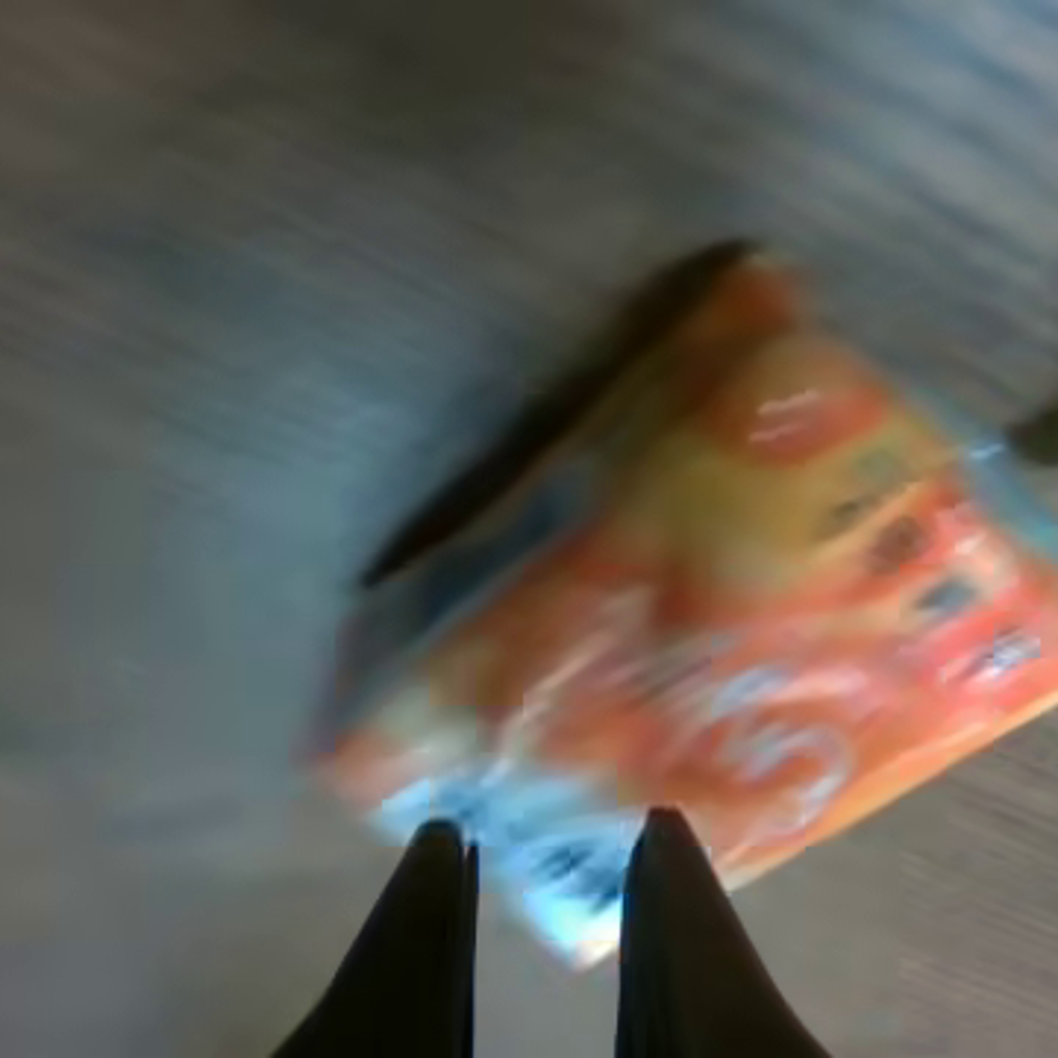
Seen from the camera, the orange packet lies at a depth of nine centimetres.
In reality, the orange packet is seven centimetres wide.
